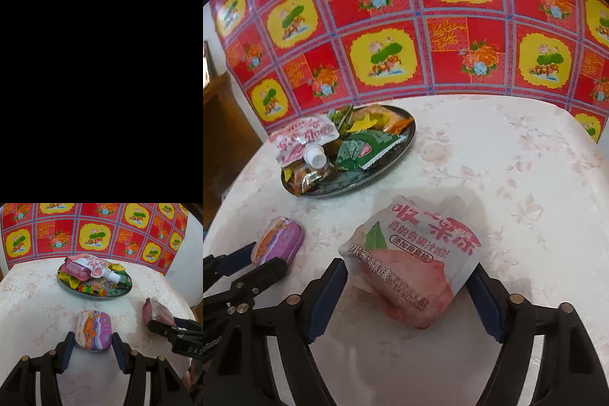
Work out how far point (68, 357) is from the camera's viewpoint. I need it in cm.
I'd say 8.2 cm.

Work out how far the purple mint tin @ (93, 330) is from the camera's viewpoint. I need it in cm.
I'd say 11.8 cm.

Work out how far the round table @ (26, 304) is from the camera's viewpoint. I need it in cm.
I'd say 13.4 cm.

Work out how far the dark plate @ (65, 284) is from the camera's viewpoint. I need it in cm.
I'd say 16.0 cm.

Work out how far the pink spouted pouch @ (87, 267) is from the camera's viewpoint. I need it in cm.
I'd say 13.4 cm.

